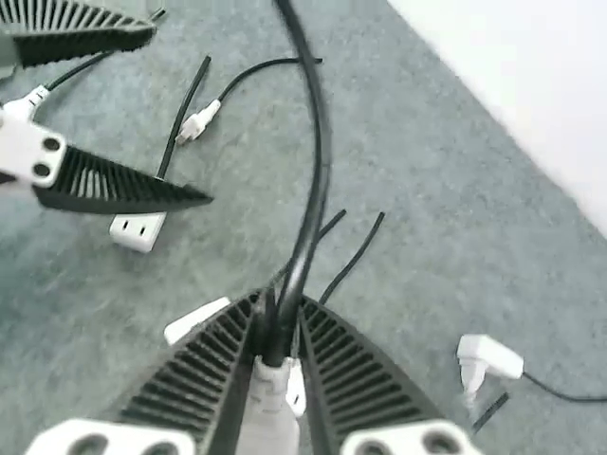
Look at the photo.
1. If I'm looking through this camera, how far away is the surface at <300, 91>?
40.0 cm.
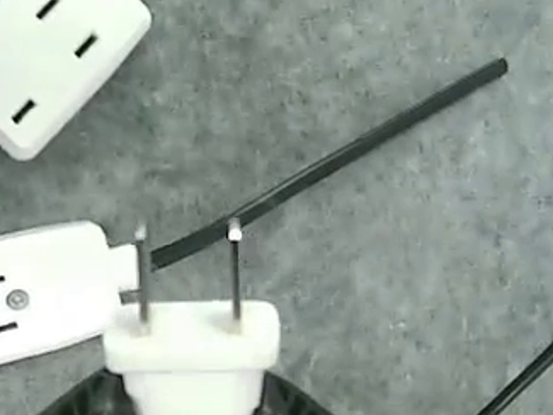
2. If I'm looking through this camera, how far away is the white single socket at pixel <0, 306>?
18.3 cm.
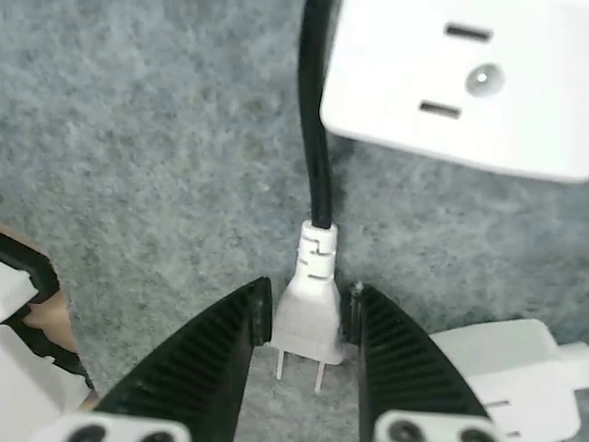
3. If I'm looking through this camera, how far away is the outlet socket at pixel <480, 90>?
7.2 cm.
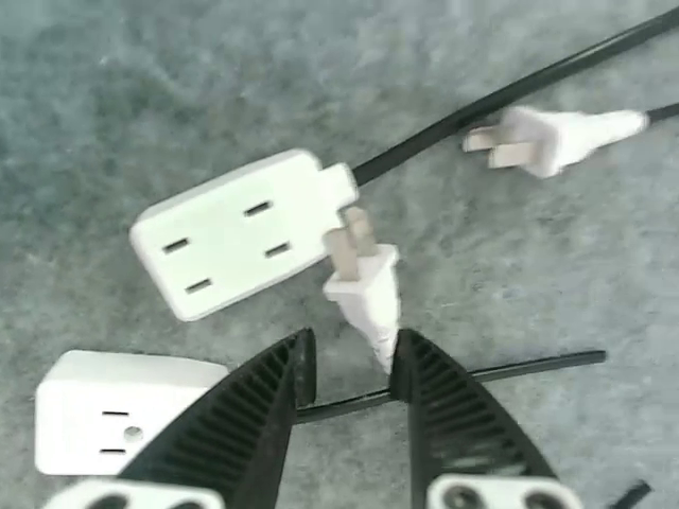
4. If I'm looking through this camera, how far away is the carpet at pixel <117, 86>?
12.2 cm.
